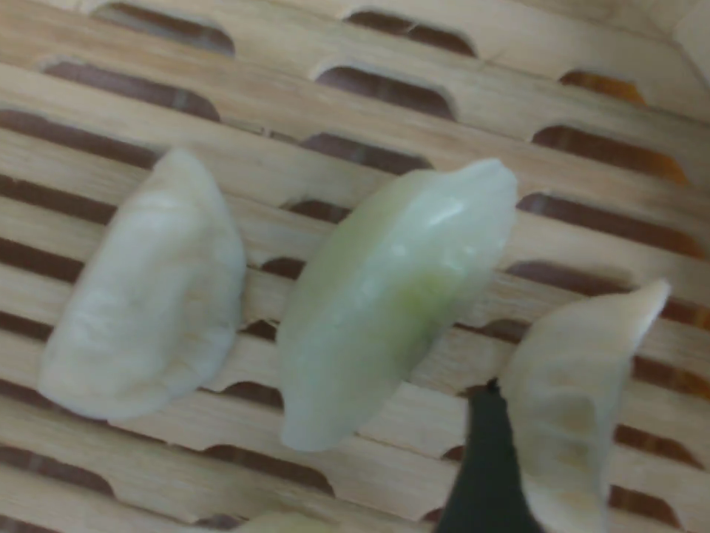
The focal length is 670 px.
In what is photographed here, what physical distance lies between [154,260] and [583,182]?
3.59 inches

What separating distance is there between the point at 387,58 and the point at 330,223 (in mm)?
38

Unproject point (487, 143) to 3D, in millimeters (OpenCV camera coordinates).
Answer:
(29, -27, 144)

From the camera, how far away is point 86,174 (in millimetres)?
146

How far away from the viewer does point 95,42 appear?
14.9 cm

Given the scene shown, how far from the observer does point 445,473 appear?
0.464 feet

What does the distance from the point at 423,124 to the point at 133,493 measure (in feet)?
0.328

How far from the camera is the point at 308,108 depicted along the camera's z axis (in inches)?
5.78

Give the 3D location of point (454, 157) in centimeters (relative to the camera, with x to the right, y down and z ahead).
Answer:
(2.1, -2.4, 14.4)

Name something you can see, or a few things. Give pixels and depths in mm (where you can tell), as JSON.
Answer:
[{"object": "whiter dumpling", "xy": [146, 295], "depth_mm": 134}, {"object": "greenish dumpling", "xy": [392, 295]}, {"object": "pale dumpling", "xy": [577, 400]}]

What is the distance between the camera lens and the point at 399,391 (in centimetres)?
14.2

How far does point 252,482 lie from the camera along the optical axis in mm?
143

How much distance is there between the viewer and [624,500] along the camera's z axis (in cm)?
14.3

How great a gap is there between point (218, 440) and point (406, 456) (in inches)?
1.57

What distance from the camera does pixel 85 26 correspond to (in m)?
0.149
